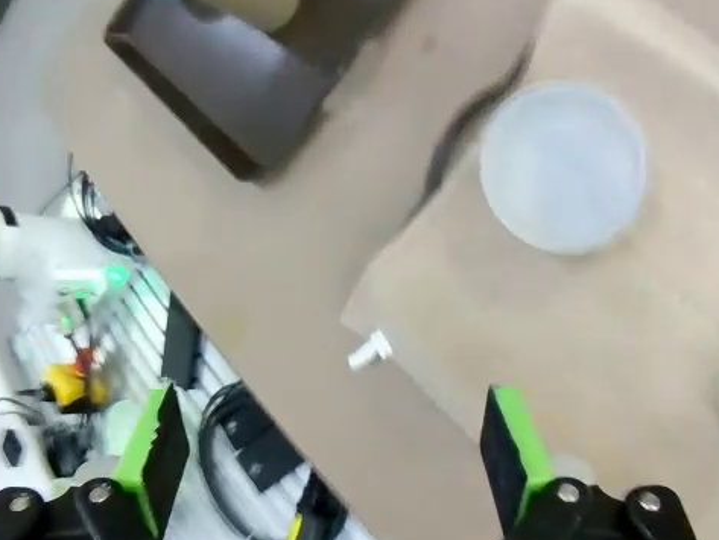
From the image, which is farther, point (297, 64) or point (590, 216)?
point (297, 64)

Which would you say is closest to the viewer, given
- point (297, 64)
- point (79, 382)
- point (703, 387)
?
point (703, 387)

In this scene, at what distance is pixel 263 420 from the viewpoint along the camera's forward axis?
26.09 inches

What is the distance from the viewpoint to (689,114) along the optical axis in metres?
0.341

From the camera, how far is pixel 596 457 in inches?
14.08

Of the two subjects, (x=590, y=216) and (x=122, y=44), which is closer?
(x=590, y=216)

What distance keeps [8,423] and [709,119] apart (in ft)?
3.736

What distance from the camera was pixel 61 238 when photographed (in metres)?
0.772

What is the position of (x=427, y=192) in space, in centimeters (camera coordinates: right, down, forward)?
(5.3, -6.0, 42.0)

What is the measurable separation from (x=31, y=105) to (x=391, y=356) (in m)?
2.768

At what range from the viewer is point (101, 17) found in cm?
70.5

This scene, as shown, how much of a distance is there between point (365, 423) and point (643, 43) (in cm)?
38.1

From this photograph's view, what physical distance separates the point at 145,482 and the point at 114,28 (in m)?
0.727

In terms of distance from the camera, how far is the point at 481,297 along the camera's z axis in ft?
1.352

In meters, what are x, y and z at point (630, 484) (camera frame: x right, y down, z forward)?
(0.197, 0.154, 0.344)

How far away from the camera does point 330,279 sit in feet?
1.597

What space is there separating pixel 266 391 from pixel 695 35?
489mm

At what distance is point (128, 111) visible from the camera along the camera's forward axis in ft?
2.108

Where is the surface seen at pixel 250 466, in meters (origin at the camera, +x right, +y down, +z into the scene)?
(-0.138, 0.252, 0.666)

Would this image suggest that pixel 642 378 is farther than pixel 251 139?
No

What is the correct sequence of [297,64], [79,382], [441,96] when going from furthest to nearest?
[79,382] > [297,64] > [441,96]

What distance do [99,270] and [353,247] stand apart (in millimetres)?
533

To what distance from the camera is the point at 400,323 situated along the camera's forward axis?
16.62 inches
